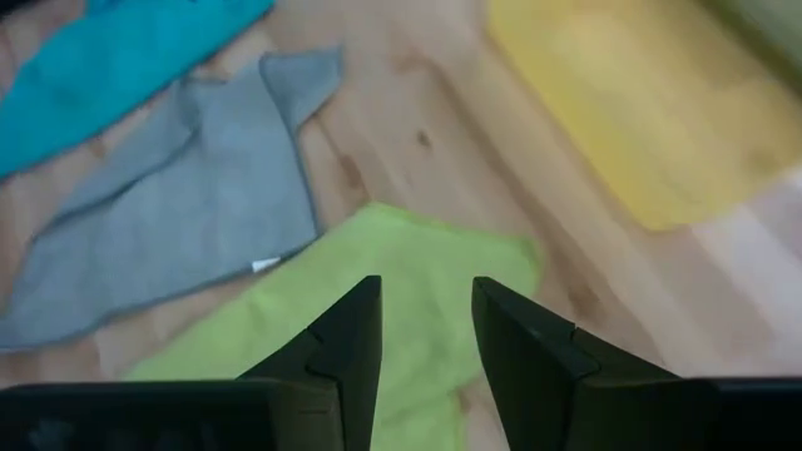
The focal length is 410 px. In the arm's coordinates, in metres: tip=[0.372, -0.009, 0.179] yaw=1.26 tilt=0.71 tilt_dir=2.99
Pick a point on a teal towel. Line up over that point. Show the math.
Teal towel: pixel (115, 55)
Spot straight below the gripper: (450, 340)
Gap right in the image ≈ -0.312 m
Gap up in the image ≈ 0.268 m
Image right, in the arm's axes = (cos(yaw), sin(yaw)) = (cos(1.26), sin(1.26)) = (0.306, 0.952)
Image up, in the arm's axes = (-sin(yaw), cos(yaw)) = (-0.952, 0.306)
Move = gap right * image right + gap up * image up = -0.312 * (0.306, 0.952) + 0.268 * (-0.952, 0.306) = (-0.351, -0.215) m
Target = tip + move = (0.372, -0.009) + (-0.351, -0.215) = (0.021, -0.224) m
Distance to move = sqrt((-0.351)^2 + (-0.215)^2) = 0.412 m
Lined up before the move (within 0.02 m)? 0.412 >= 0.02, so no
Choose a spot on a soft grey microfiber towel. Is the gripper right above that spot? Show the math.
Soft grey microfiber towel: pixel (193, 208)
Spot straight below the gripper: (450, 340)
Gap right in the image ≈ -0.210 m
Gap up in the image ≈ 0.108 m
Image right, in the arm's axes = (cos(yaw), sin(yaw)) = (cos(1.26), sin(1.26)) = (0.306, 0.952)
Image up, in the arm's axes = (-sin(yaw), cos(yaw)) = (-0.952, 0.306)
Move = gap right * image right + gap up * image up = -0.210 * (0.306, 0.952) + 0.108 * (-0.952, 0.306) = (-0.167, -0.167) m
Target = tip + move = (0.372, -0.009) + (-0.167, -0.167) = (0.205, -0.176) m
Distance to move = sqrt((-0.167)^2 + (-0.167)^2) = 0.236 m
Lined up (within 0.02 m)? 0.236 >= 0.02, so no
